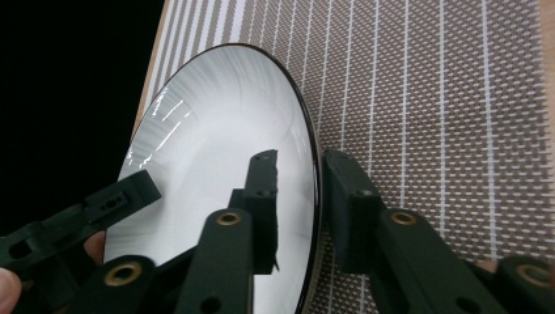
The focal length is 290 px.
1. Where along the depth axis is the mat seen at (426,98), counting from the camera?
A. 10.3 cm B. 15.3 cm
A.
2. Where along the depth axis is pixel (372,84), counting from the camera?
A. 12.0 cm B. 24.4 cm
A.
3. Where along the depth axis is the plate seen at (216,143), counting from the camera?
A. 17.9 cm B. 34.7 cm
A.
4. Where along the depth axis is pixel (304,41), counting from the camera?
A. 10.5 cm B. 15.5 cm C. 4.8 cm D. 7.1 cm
B.
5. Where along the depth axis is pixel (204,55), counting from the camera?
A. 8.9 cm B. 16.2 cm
B.
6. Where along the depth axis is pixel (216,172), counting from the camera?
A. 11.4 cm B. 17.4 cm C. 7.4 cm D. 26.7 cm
B.
